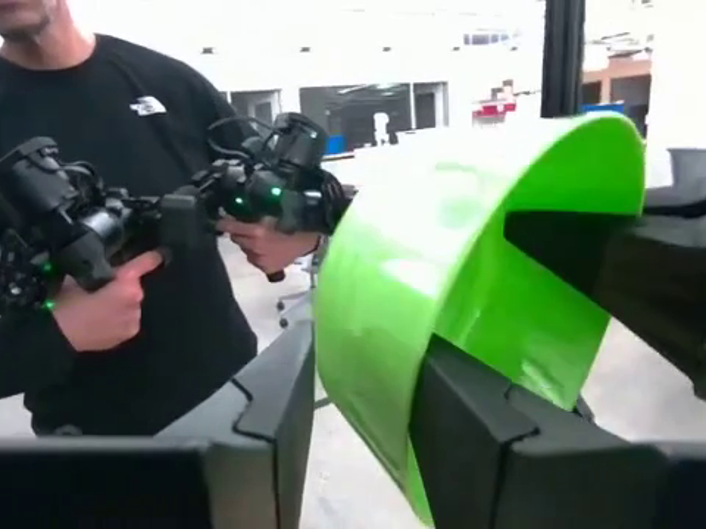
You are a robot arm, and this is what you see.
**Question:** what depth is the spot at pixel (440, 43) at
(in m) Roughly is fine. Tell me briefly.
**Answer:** The spot at pixel (440, 43) sits about 5.2 meters away.

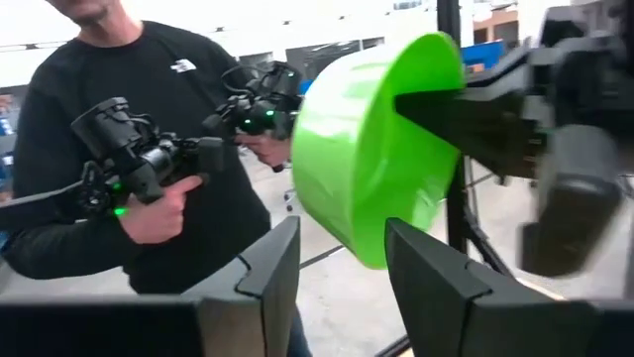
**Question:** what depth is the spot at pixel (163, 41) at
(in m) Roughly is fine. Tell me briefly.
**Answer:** The spot at pixel (163, 41) sits about 0.7 meters away.

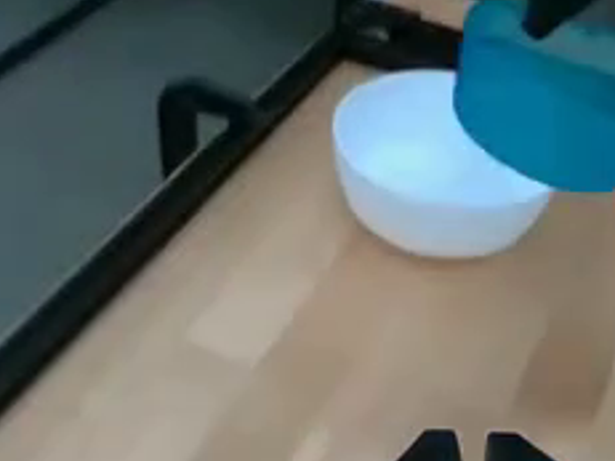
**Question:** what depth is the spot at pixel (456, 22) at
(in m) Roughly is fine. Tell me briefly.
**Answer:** The spot at pixel (456, 22) sits about 0.8 meters away.

